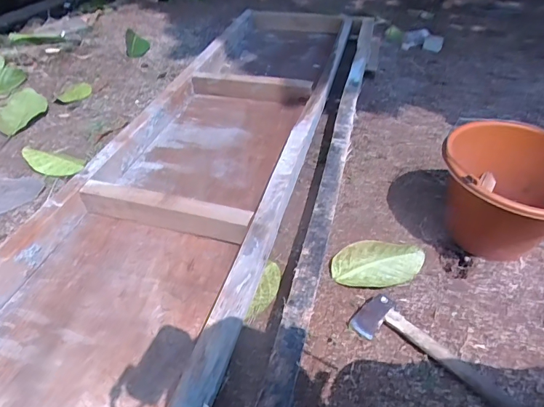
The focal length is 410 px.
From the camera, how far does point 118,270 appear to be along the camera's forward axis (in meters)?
0.681

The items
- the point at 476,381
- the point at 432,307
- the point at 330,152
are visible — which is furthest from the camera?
the point at 330,152

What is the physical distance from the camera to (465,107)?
118.3cm

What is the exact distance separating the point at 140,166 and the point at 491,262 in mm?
727

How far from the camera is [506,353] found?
0.592 meters

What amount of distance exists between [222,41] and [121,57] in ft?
1.165

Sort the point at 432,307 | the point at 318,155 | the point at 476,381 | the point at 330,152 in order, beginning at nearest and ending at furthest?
1. the point at 476,381
2. the point at 432,307
3. the point at 330,152
4. the point at 318,155

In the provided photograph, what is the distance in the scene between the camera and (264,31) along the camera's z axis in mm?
1443

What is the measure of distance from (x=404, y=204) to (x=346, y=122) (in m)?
0.235

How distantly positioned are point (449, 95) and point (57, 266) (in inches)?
44.38

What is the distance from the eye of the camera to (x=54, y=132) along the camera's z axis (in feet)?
3.292

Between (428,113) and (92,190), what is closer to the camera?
(92,190)

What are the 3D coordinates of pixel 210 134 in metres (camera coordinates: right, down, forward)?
(-0.149, -0.168, 0.980)

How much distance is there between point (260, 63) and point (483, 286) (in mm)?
958

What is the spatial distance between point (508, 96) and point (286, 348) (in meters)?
1.136

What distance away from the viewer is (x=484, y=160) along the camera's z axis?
0.766 metres

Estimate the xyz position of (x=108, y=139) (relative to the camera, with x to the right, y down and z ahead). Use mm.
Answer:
(-400, -157, 989)

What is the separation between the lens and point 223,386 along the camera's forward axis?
0.556 metres

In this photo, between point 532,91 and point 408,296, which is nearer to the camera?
point 408,296

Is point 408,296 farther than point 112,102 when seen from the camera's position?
No

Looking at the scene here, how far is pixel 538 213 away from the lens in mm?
594

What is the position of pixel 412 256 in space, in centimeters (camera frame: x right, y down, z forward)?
(24.7, 9.4, 71.5)

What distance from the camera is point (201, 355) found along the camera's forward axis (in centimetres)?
51.1
